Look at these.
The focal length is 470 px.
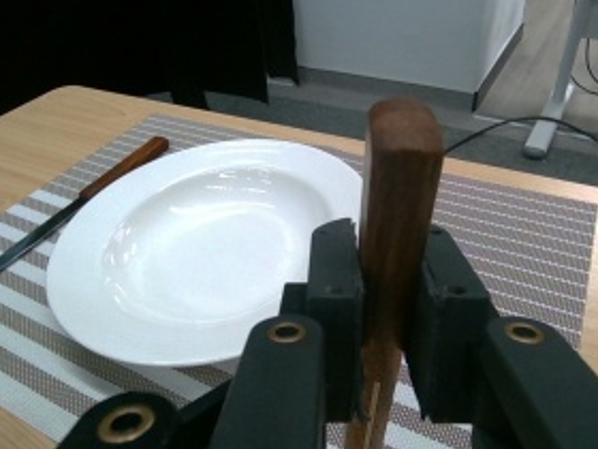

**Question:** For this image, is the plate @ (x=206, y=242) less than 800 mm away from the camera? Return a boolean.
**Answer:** True

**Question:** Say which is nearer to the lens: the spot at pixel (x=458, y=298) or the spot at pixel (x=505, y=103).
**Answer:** spot at pixel (x=458, y=298)

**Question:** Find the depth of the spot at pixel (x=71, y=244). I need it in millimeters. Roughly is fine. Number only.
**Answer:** 319

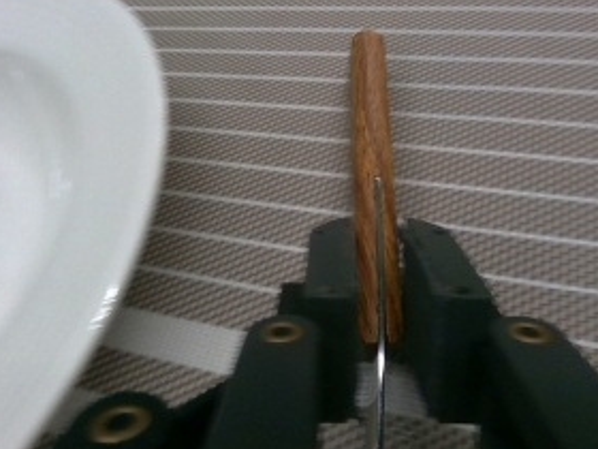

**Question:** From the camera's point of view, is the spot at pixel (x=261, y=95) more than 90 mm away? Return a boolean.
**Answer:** True

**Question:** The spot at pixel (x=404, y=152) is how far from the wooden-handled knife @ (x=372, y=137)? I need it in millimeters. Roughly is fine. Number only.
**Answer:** 33

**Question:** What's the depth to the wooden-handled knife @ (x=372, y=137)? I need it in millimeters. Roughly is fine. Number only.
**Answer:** 105

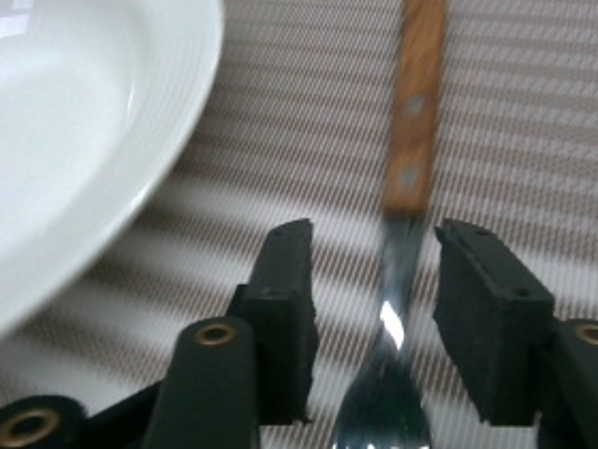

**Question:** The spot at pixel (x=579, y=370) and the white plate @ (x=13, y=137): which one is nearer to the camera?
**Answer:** spot at pixel (x=579, y=370)

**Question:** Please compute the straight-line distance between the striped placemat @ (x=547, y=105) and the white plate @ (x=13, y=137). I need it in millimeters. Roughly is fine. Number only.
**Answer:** 201

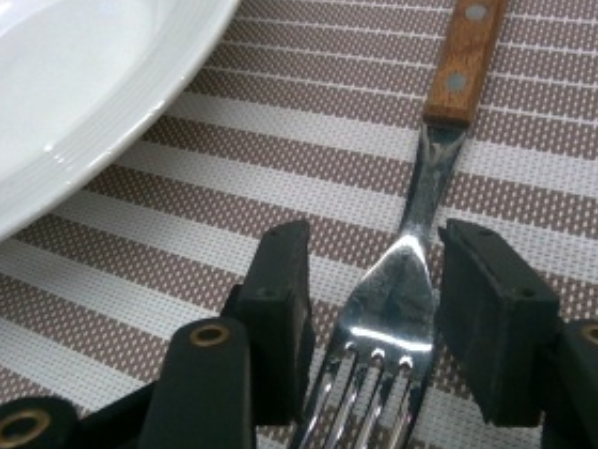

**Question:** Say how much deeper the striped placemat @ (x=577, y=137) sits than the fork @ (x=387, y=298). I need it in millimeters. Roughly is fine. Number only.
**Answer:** 24

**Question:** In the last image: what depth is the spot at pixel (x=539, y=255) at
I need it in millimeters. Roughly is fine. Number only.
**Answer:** 107

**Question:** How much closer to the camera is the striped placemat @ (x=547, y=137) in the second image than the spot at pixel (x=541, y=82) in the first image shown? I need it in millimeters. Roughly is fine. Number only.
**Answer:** 1629

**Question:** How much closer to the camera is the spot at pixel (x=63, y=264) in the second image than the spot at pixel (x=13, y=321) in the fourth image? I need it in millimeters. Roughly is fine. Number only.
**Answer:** 32

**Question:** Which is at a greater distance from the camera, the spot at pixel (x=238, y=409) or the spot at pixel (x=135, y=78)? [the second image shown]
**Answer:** spot at pixel (x=135, y=78)

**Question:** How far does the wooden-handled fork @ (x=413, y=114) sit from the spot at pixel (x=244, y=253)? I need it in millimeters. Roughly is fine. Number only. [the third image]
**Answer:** 70

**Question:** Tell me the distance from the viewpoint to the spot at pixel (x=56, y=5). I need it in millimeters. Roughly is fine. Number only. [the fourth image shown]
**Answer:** 204

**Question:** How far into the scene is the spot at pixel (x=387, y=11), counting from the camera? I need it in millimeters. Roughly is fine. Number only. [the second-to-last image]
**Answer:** 186

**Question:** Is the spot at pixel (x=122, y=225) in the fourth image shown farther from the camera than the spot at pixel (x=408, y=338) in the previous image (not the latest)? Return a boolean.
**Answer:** True

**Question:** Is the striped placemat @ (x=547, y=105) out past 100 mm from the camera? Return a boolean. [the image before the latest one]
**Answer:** True

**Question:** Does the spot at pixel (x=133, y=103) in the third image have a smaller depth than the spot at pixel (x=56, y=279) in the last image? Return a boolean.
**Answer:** False

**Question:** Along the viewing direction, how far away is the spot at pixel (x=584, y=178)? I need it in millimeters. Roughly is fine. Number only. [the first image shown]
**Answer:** 1301

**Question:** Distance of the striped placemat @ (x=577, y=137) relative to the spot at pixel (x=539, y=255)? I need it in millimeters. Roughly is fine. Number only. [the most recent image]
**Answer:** 36

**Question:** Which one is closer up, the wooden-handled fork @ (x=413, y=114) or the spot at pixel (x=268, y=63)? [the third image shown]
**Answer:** wooden-handled fork @ (x=413, y=114)

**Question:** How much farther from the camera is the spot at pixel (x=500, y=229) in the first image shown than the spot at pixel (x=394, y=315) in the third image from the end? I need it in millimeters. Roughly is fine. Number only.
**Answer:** 234

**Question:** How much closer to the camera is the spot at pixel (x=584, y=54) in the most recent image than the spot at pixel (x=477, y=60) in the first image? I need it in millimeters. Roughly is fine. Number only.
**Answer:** 1416

